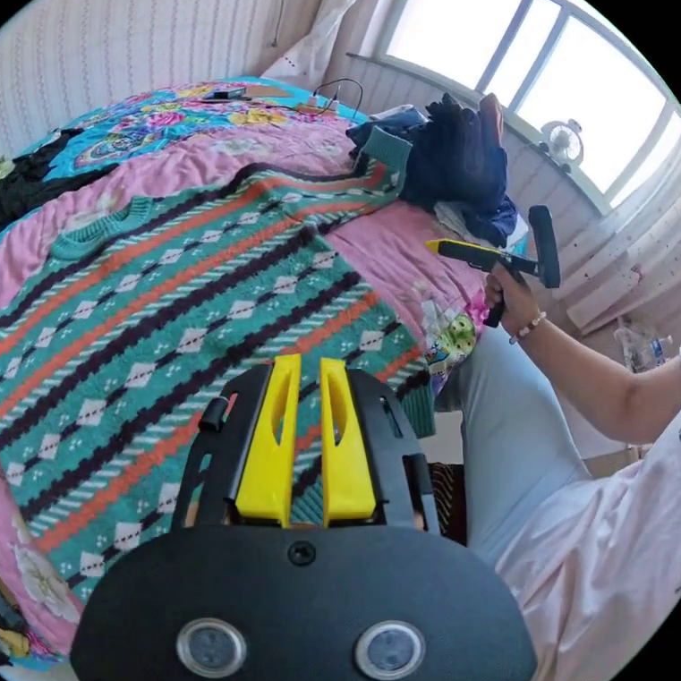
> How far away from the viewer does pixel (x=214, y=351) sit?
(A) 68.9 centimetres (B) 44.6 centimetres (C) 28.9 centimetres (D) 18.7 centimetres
C
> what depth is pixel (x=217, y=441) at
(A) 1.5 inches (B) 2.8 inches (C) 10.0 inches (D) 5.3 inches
B
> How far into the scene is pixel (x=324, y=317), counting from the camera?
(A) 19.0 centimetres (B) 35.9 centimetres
B
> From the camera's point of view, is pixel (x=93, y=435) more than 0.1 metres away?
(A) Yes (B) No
A
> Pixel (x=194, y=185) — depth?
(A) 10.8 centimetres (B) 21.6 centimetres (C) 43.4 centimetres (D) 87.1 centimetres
C
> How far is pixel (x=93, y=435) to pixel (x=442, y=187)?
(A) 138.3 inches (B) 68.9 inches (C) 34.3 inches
C
